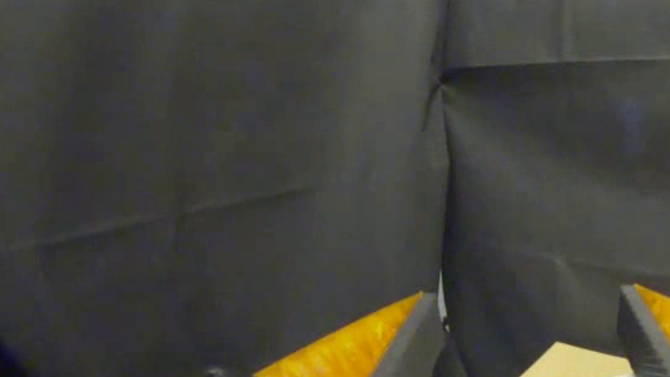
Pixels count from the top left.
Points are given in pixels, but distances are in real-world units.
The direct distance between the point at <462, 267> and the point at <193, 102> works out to 66 cm.
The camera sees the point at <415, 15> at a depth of 72 cm.
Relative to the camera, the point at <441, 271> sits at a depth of 91 cm.
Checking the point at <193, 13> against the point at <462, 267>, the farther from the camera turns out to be the point at <462, 267>.
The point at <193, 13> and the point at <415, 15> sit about 44 cm from each other.
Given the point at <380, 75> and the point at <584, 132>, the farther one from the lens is the point at <380, 75>.
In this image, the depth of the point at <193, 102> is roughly 59 cm.
